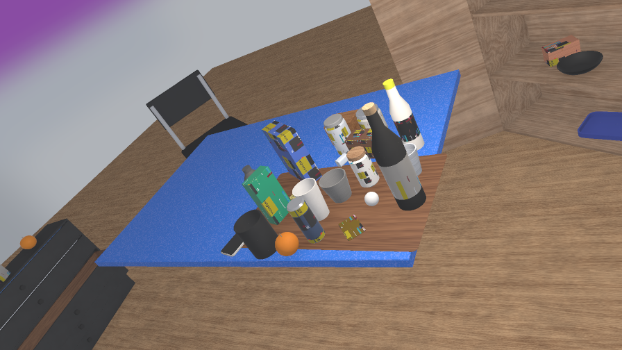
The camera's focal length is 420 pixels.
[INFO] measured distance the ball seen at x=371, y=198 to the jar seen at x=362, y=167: 10.4 centimeters
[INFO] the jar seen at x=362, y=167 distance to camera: 118.2 centimeters
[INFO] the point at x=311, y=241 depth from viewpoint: 114.0 centimeters
